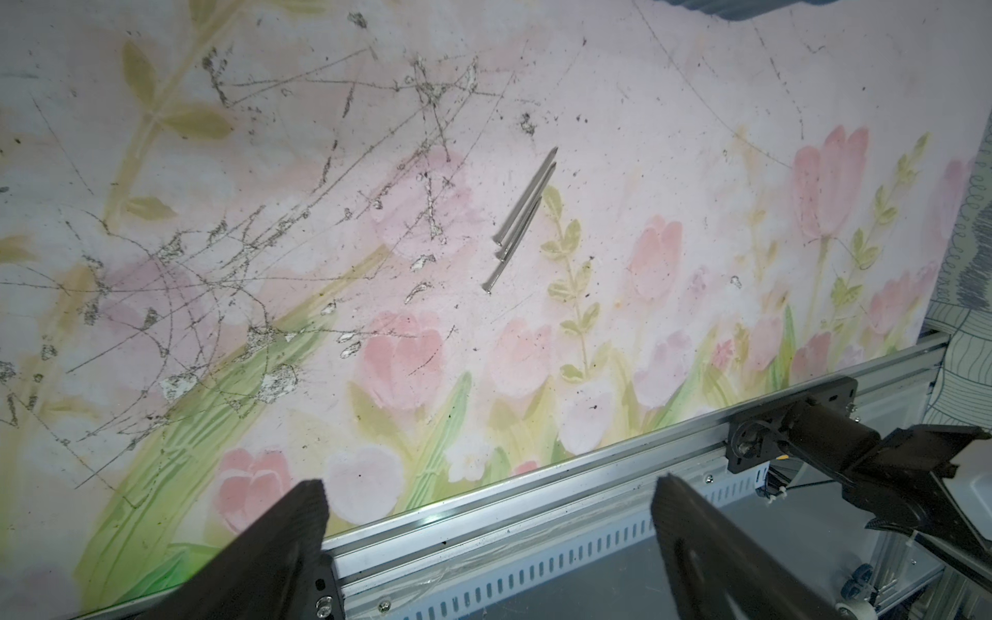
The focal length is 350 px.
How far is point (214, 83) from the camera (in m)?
0.18
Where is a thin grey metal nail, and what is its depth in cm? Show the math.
Pixel: (539, 175)
Edge pixels: (497, 244), (554, 157)
Span in the image = sqrt((554 - 497)**2 + (244 - 157)**2) = 104 px
Physical span ~ 7.0 cm
Distance = focal length * physical span / span in the image = 350 * 7.0 / 104 = 23.6 cm
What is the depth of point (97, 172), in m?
0.17
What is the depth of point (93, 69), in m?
0.16
